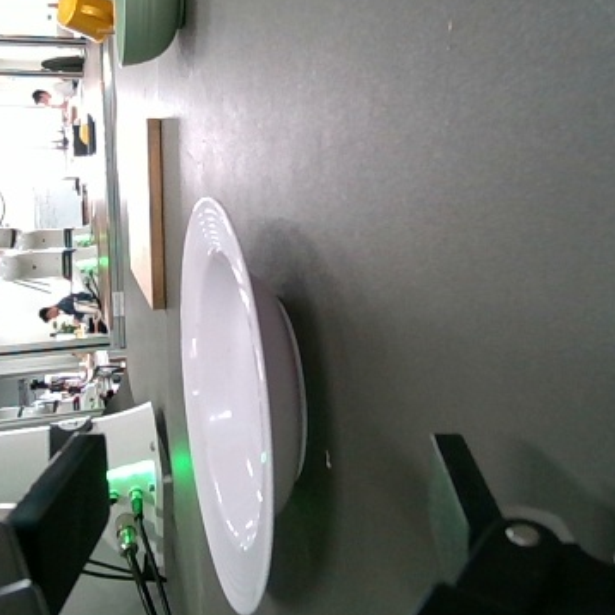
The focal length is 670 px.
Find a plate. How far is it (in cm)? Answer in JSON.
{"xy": [248, 485], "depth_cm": 37.9}
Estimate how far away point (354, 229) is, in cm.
26.6
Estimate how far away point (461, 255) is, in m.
0.194
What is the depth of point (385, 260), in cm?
24.0
